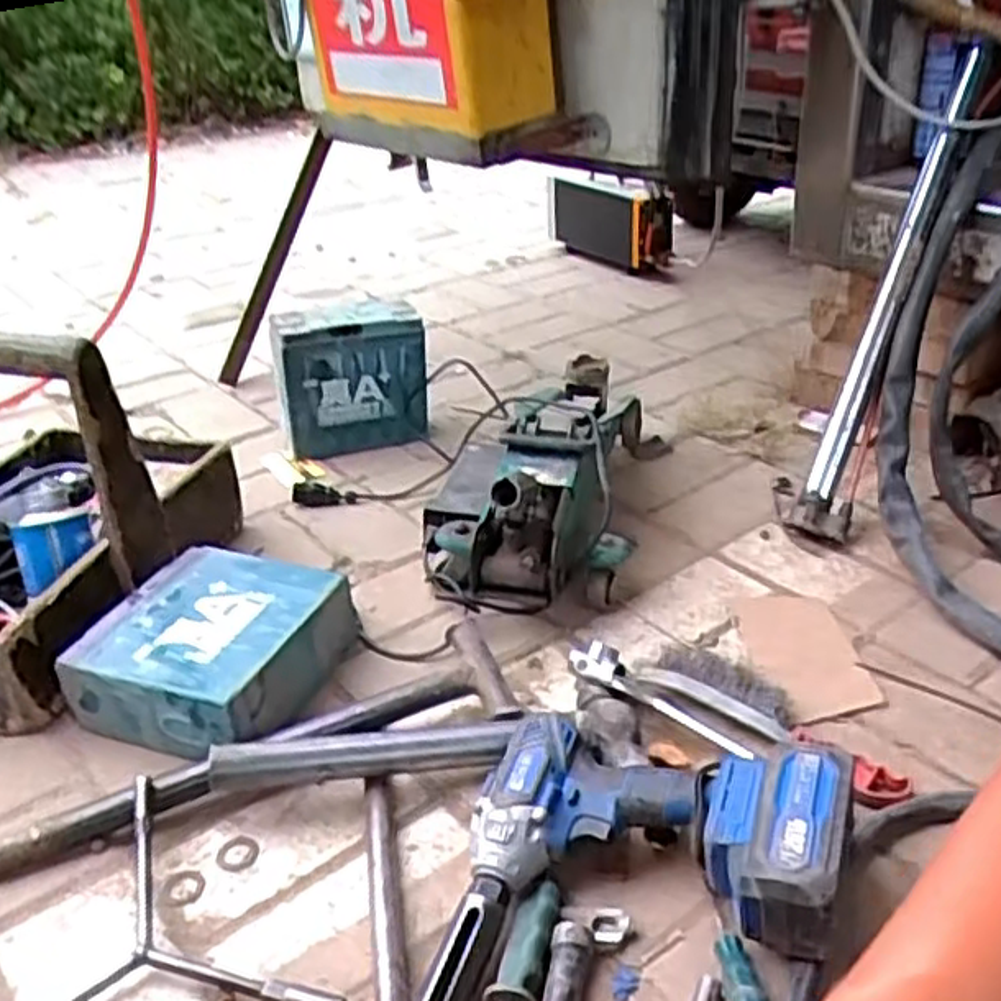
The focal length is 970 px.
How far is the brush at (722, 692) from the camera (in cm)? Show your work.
Opposite edges: (633, 666), (792, 737)
Physical span across the view ≈ 14.3 cm
Span in pixels = sqrt((792 - 633)^2 + (737 - 666)^2) = 174 px
Distance from the camera = focal length * physical span / span in pixels = 970 * 14.3 / 174 = 79.7 cm
